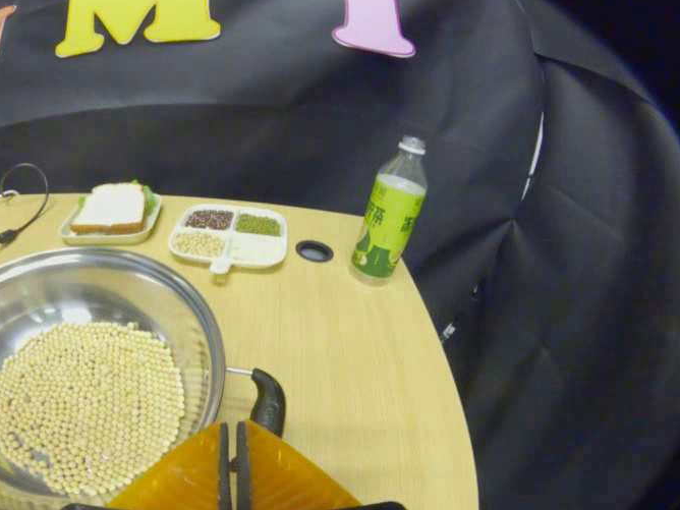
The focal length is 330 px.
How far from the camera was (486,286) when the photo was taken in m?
0.852

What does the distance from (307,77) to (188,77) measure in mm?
228

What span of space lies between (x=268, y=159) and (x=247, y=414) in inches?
22.11

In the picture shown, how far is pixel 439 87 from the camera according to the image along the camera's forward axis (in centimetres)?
59.9

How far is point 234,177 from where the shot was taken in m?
0.649

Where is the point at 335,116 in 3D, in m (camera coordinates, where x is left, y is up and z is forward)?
(-0.013, 0.316, 0.619)

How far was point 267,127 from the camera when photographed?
0.606 m

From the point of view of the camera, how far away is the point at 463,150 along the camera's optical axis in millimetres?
677

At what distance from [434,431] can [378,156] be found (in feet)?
1.941

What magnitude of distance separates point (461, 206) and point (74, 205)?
81.6 cm

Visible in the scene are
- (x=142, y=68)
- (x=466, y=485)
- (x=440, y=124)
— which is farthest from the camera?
(x=440, y=124)

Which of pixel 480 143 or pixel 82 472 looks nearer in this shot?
pixel 82 472

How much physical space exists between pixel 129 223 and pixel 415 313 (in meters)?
0.398

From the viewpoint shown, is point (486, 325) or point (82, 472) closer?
point (82, 472)

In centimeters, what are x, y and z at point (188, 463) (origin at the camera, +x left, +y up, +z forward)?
(4.6, -8.2, 8.3)

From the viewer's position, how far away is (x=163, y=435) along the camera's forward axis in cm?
17.1

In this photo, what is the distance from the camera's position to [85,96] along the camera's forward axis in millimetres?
455

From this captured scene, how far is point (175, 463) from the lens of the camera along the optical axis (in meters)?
0.081

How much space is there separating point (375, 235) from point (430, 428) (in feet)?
0.804

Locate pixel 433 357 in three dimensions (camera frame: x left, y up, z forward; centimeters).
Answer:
(-11.0, -12.1, 34.1)

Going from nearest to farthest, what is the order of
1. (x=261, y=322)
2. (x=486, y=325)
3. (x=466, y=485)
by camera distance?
(x=466, y=485), (x=261, y=322), (x=486, y=325)

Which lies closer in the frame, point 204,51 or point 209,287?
point 209,287

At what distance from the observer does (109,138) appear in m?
0.523
